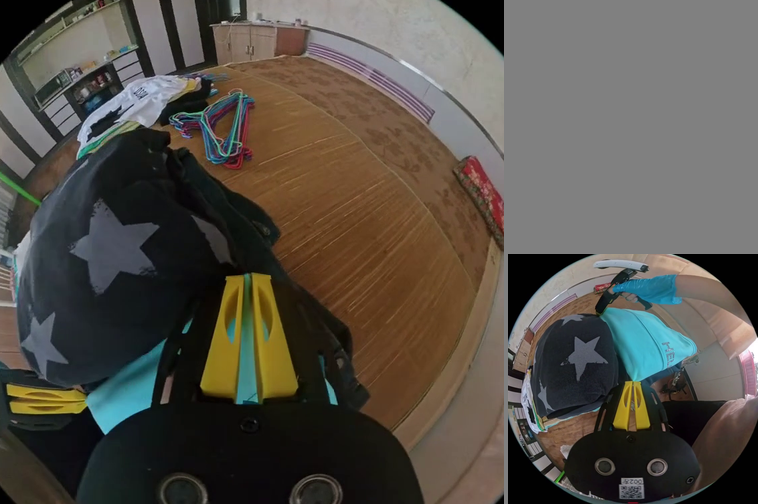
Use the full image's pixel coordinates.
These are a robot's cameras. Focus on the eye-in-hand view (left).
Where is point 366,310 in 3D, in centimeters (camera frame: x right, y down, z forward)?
(31.3, 14.9, 43.9)

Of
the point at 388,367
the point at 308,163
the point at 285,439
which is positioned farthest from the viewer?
the point at 308,163

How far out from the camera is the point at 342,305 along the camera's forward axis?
0.446m

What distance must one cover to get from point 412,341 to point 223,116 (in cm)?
111.9

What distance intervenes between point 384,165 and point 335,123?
0.319 meters

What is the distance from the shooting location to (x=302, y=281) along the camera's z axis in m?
0.474

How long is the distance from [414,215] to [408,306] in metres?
0.375

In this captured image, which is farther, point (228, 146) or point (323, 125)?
point (323, 125)

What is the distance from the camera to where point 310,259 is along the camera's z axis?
1.639ft

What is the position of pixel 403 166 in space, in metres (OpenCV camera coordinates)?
(0.717, -0.439, 0.688)

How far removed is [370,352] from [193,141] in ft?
3.165

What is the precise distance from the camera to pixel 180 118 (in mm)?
637

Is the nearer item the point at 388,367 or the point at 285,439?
the point at 285,439

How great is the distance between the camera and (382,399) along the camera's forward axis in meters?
0.341

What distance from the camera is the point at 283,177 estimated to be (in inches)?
24.37

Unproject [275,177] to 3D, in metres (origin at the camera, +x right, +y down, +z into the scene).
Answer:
(0.079, -0.254, 0.619)

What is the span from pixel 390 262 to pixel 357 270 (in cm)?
13.5

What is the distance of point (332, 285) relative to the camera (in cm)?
46.9

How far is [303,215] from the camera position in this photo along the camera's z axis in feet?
1.827

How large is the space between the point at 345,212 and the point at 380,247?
15.7 centimetres

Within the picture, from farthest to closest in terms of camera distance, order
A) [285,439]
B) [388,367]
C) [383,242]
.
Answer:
[383,242] → [388,367] → [285,439]

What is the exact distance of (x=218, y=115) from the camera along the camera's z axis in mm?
720
